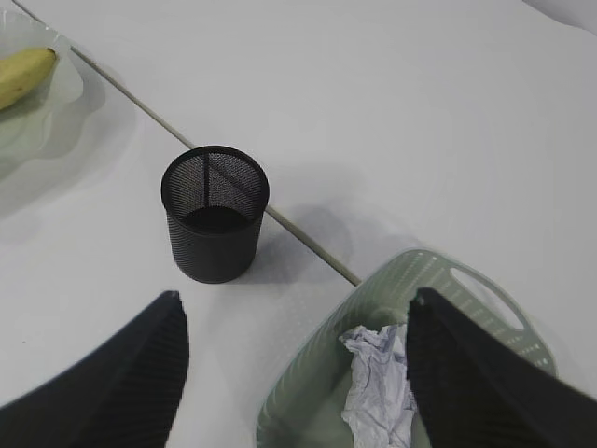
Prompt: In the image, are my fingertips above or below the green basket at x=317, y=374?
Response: above

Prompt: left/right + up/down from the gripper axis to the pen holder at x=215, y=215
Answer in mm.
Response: 72 to the left and 118 down

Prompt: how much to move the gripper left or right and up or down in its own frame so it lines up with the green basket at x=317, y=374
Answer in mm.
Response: 20 to the right and 203 down

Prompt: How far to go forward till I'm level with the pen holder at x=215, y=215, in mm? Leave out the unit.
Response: 302

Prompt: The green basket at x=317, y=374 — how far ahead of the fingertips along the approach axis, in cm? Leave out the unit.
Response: 18.0

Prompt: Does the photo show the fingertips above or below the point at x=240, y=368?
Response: above

